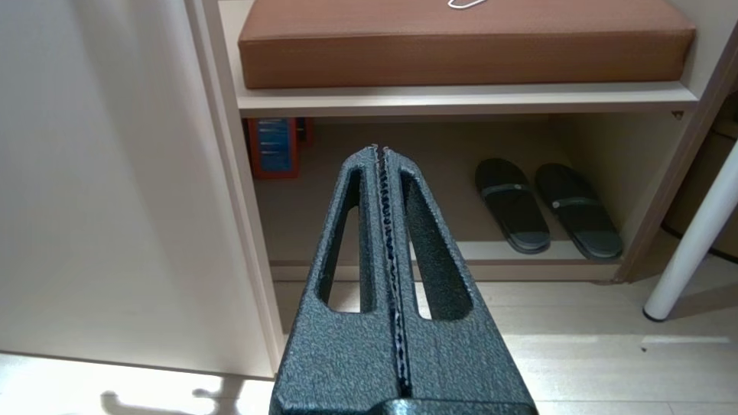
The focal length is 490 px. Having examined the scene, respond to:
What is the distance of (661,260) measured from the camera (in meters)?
1.06

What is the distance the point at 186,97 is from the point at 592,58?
1.977 ft

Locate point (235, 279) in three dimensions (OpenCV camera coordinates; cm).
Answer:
(-19.3, 10.4, 69.5)

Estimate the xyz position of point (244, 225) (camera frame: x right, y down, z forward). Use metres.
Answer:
(-0.164, 0.023, 0.632)

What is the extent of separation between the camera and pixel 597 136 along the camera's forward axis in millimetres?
1063

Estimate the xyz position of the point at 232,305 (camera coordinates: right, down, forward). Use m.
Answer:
(-0.209, 0.149, 0.737)

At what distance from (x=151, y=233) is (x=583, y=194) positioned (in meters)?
0.87

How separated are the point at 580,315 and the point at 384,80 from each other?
59.5 centimetres

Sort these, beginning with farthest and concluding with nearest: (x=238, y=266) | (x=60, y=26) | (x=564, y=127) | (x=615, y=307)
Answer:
(x=564, y=127) > (x=615, y=307) > (x=238, y=266) > (x=60, y=26)

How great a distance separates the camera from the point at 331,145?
1.25m

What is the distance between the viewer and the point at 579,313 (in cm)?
98.3

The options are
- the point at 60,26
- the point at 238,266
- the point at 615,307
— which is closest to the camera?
the point at 60,26

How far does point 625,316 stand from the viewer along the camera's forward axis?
38.46 inches

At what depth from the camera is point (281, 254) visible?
3.357 ft

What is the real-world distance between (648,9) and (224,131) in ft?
2.21

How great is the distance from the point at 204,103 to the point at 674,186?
77.3cm

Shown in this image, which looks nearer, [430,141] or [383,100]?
[383,100]

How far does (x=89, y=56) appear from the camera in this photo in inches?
18.74

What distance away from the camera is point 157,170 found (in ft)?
1.87

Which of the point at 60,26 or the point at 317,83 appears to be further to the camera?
the point at 317,83

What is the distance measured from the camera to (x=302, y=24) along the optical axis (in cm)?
75.2

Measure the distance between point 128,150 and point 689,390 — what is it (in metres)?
0.95

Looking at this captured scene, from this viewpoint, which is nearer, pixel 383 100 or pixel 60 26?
pixel 60 26
